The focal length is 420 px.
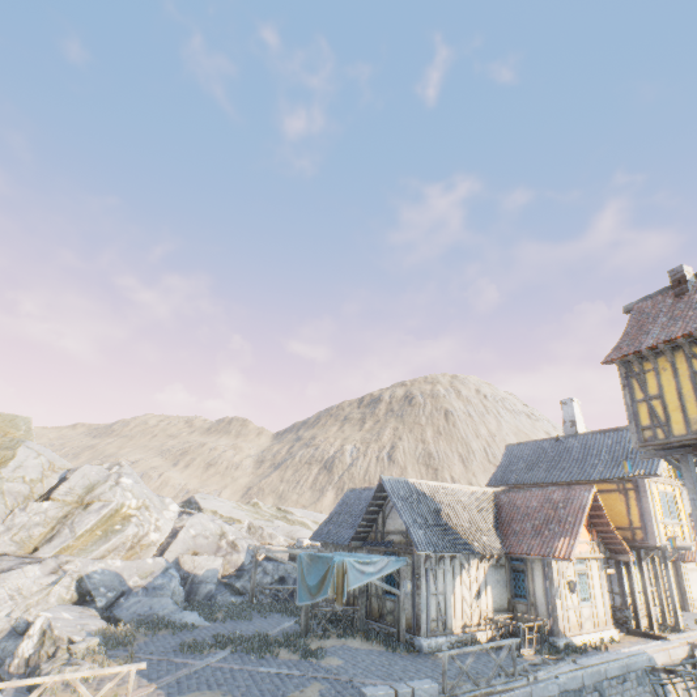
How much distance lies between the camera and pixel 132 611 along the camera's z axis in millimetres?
17935

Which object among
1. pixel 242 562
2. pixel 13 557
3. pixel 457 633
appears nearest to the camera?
pixel 457 633

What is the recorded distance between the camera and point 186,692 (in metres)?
10.7

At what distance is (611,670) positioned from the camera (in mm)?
13779

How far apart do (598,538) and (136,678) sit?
19090 millimetres

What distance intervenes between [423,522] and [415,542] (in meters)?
1.55

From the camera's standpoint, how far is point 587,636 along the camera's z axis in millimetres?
16455

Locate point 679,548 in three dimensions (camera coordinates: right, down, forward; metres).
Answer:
(16.78, 10.19, 20.06)

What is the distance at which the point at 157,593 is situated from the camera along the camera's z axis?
65.1 feet

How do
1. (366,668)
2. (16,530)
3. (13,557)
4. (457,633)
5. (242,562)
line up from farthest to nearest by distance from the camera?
(242,562) → (16,530) → (13,557) → (457,633) → (366,668)

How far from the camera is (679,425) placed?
12009 mm

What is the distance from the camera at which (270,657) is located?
13.8m

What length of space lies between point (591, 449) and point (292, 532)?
23081 millimetres

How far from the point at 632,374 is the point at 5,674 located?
22.8 m

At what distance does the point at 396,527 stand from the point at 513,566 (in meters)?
5.58

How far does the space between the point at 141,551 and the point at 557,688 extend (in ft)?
69.8

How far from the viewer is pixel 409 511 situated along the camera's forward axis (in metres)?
17.6

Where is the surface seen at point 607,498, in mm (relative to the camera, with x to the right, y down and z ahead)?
(13259, 7751, 20502)

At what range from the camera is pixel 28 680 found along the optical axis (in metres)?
7.71

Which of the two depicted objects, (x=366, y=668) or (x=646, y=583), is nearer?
(x=366, y=668)

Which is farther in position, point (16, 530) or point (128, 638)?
point (16, 530)

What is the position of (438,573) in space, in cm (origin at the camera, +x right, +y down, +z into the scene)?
(372, 923, 1649)

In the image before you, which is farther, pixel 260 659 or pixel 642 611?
pixel 642 611
